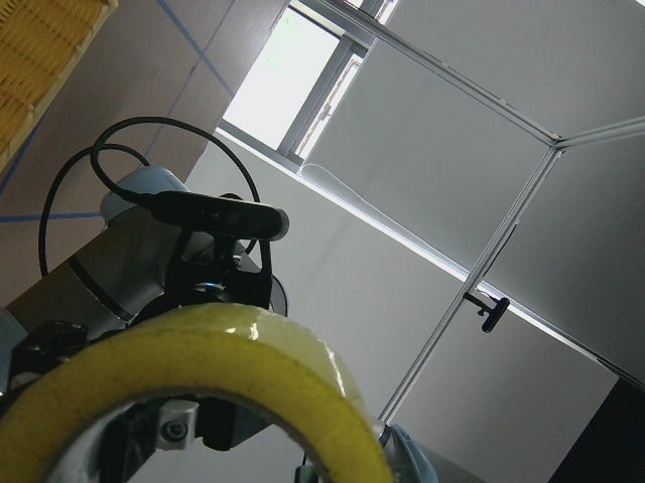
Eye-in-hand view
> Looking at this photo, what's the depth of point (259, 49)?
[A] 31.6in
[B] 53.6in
[B] 53.6in
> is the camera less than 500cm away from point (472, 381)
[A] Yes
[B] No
[A] Yes
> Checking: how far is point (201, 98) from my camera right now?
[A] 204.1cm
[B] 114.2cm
[B] 114.2cm
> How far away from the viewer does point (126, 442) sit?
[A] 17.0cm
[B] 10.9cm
[A] 17.0cm
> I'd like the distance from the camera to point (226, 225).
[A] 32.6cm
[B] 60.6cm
[A] 32.6cm
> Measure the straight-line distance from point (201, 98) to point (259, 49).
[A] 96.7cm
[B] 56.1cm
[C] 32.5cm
[C] 32.5cm
